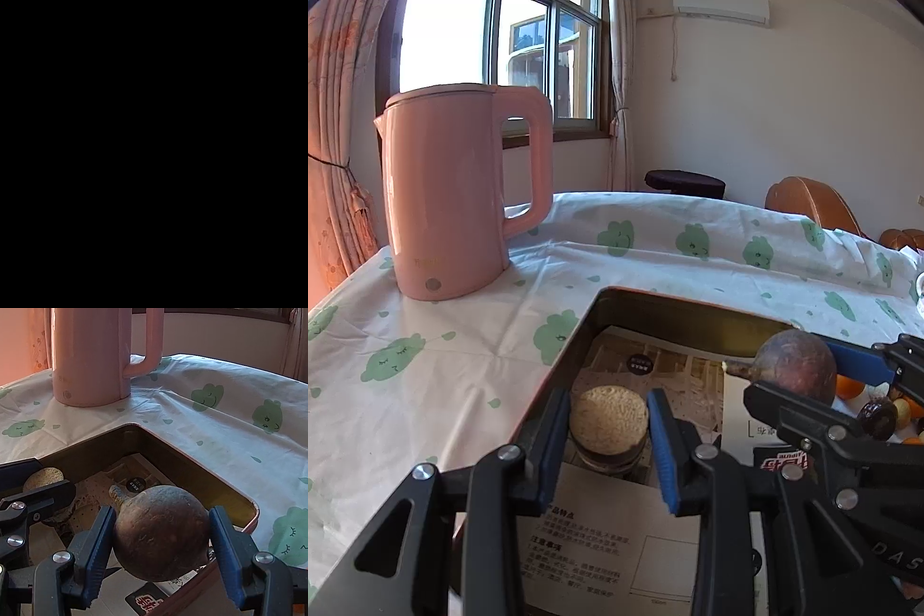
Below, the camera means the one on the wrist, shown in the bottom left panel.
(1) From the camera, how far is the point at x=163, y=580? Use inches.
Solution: Around 3.9 inches.
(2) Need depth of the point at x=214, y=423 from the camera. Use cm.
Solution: Around 30.3 centimeters.
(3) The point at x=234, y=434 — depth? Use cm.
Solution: Around 28.9 centimeters.
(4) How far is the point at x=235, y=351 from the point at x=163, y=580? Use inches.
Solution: Around 68.0 inches.
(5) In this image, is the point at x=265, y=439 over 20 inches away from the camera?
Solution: No.
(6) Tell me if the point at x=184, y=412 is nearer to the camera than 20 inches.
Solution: Yes.
